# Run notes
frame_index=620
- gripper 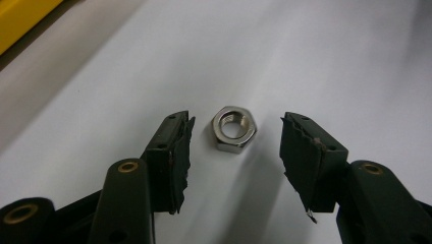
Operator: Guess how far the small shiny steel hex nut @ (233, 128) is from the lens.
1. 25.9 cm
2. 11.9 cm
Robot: 2
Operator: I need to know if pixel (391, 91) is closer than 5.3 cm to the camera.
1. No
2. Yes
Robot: 1
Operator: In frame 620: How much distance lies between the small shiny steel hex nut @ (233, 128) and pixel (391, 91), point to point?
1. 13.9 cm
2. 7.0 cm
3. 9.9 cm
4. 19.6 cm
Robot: 3
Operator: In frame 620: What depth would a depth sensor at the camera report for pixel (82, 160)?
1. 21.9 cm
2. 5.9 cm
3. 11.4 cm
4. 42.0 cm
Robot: 3
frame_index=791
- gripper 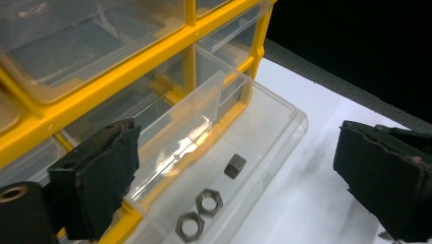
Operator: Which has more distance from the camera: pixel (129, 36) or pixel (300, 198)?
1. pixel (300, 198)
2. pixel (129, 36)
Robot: 1
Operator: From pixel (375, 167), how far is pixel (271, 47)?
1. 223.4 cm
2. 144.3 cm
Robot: 2
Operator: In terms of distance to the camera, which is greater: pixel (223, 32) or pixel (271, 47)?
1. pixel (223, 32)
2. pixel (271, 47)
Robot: 2
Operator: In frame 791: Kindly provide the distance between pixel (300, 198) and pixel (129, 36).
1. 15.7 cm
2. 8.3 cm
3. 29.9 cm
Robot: 3
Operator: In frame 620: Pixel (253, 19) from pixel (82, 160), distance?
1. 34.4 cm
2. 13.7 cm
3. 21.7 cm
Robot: 2
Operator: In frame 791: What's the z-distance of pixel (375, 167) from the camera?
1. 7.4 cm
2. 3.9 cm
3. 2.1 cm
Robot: 1
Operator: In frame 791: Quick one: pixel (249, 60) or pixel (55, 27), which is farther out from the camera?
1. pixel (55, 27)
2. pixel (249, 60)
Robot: 2
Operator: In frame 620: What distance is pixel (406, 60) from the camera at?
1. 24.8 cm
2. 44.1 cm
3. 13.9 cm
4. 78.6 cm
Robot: 3
